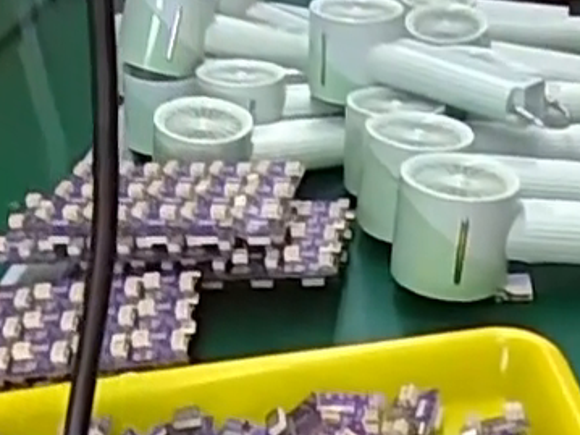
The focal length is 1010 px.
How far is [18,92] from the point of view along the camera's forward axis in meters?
1.670

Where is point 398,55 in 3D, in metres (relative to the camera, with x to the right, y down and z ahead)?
(0.069, -0.102, 0.639)

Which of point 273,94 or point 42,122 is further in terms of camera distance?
point 42,122

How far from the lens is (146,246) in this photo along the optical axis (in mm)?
543

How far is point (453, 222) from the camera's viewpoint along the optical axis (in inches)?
19.76

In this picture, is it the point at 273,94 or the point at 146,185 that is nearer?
the point at 146,185

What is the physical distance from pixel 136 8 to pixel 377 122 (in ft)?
0.727

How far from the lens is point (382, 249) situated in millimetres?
583

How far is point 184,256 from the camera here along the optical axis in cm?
54.0

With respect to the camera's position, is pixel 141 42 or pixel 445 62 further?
pixel 141 42

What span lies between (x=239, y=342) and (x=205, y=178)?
0.312ft

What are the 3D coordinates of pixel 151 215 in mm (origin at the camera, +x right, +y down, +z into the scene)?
(-75, -1, 544)

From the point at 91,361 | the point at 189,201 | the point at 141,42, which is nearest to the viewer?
the point at 91,361

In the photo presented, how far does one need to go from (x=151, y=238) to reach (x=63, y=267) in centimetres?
5.7

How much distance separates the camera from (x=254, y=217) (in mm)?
530

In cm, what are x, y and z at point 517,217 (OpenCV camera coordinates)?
(12.0, 0.0, 52.7)

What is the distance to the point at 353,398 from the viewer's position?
0.457 m

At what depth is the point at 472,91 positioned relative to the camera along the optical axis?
61.1 centimetres

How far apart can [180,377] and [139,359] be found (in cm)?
2.8

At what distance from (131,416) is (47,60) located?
4.276 ft

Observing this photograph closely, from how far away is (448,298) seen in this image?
52.1 cm

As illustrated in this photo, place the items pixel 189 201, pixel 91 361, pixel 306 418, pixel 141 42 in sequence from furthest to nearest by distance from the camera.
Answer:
pixel 141 42 > pixel 189 201 > pixel 306 418 > pixel 91 361

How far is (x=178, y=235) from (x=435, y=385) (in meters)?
0.161
